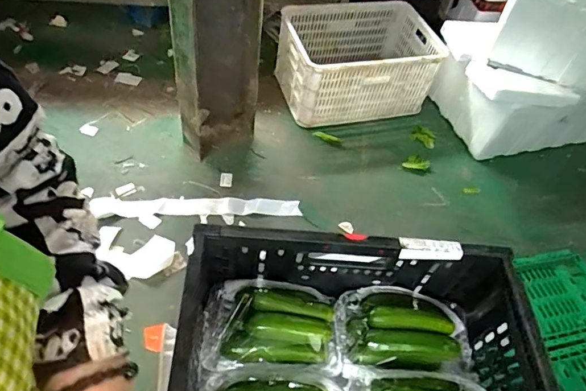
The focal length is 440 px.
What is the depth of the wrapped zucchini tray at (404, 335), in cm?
58.6
